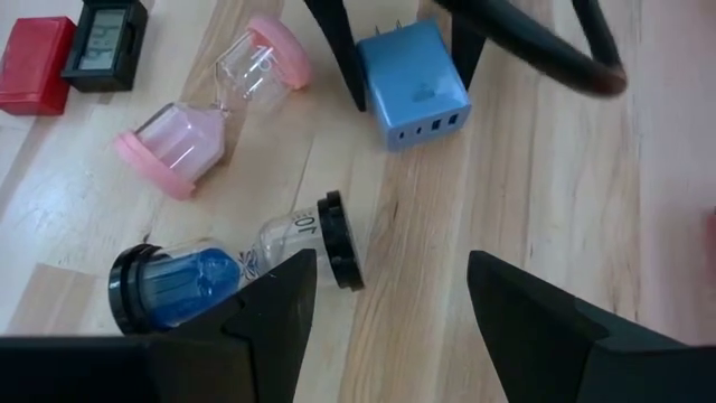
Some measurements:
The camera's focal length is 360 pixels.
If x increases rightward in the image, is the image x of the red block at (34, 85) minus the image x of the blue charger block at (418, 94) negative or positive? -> Negative.
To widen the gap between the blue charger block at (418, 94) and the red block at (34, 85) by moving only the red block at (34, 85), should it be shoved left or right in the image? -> Left.
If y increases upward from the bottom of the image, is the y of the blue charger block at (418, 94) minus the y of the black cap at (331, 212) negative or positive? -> Positive.
